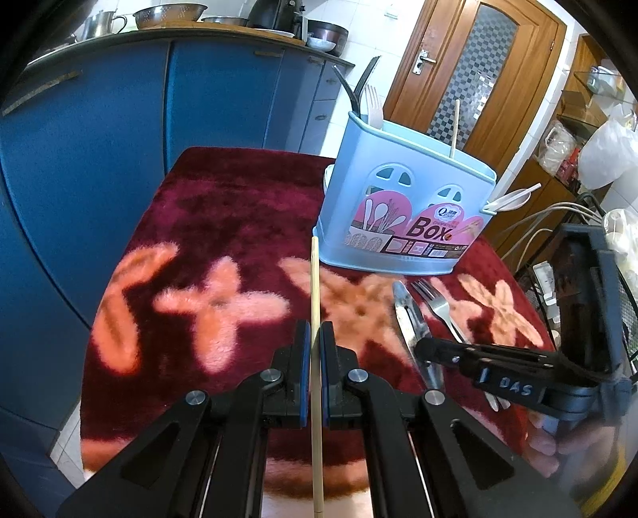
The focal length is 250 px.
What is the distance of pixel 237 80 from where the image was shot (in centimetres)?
51.7

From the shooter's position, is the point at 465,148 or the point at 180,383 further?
the point at 465,148

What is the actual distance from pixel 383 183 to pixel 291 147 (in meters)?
1.097

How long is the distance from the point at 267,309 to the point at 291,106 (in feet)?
3.280

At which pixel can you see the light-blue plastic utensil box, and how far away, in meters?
(403, 207), 0.198 meters

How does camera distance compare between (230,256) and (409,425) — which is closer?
(409,425)

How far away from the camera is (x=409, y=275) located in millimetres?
269

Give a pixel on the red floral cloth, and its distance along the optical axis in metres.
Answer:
(223, 207), 0.262 metres

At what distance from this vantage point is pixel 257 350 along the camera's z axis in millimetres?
159

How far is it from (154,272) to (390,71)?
1579 mm

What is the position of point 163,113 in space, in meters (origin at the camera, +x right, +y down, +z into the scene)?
(-0.343, -0.340, 0.385)

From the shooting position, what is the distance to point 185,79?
368 millimetres

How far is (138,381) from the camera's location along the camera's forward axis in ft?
0.372

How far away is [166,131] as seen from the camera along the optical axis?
41.9cm

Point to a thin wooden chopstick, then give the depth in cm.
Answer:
(315, 287), 14.1 cm

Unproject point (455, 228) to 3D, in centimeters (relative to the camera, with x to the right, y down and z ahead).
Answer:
(14.3, -4.0, 22.5)

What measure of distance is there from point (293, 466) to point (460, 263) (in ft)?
1.088

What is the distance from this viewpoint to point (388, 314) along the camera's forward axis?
21.6 cm

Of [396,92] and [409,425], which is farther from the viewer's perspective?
[396,92]

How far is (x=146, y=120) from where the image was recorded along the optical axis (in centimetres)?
34.8
